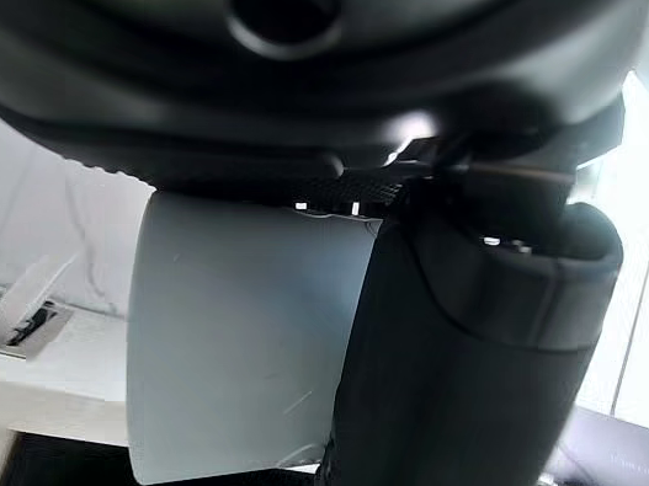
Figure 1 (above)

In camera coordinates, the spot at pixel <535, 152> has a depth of 5.6 centimeters.
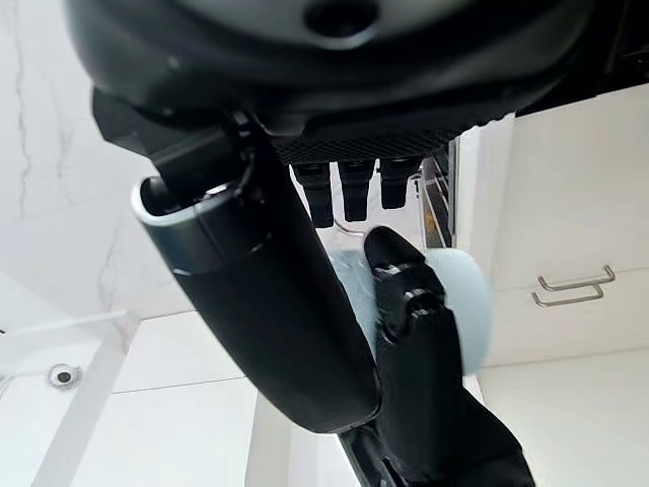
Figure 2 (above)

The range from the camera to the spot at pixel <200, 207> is 6.3 centimeters.
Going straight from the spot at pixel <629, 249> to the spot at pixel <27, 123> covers 141.8 centimeters.
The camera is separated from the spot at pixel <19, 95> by 79.4 centimeters.
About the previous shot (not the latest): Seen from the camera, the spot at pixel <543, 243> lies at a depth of 6.2 centimeters.
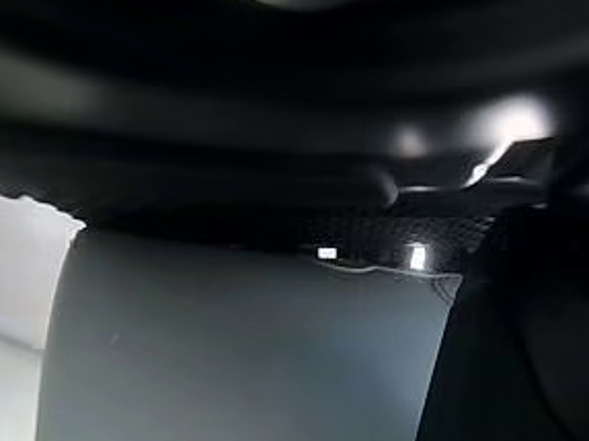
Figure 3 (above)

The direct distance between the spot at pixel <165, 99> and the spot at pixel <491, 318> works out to 3.7 centimeters.
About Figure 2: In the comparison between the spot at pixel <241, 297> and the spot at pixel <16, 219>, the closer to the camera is the spot at pixel <241, 297>.
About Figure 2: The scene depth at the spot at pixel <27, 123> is 83.8 centimeters.
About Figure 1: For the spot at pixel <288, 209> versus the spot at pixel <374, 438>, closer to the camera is the spot at pixel <374, 438>.
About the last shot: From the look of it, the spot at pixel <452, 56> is 5.1 centimeters from the camera.
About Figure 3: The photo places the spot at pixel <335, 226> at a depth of 8.6 centimeters.
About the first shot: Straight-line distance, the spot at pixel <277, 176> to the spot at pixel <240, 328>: 3.7 centimeters.
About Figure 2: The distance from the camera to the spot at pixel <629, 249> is 51.8 centimeters.
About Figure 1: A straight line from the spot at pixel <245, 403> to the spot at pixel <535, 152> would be 7.6 centimeters long.
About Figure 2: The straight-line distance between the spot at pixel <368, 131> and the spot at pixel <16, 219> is 143.9 centimeters.
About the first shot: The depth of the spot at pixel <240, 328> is 8.5 centimeters.
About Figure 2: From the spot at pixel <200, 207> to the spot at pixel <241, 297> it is 2.2 centimeters.
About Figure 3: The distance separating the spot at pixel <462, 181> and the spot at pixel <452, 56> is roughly 1.5 centimeters.
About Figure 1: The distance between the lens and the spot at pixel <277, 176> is 7.0 centimeters.
